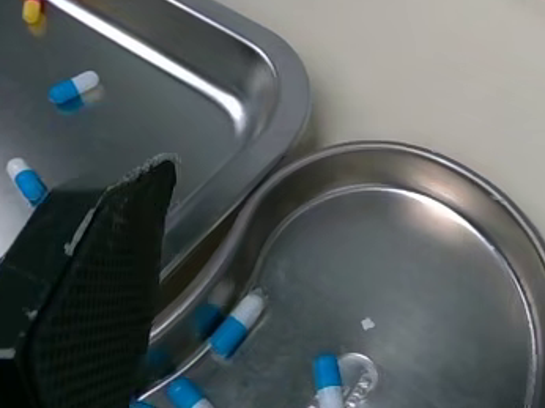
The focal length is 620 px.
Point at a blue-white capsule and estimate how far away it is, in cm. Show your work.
Location: (241, 320)
Endpoints: (215, 353), (263, 293)
Size in the image = sqrt((263 - 215)**2 + (353 - 293)**2) = 77 px
Real size ~ 2.3 cm
Distance from the camera = focal length * real size / size in the image = 620 * 2.3 / 77 = 18.5 cm
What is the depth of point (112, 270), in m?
0.08
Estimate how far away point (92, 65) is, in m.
0.27
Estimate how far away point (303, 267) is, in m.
0.21
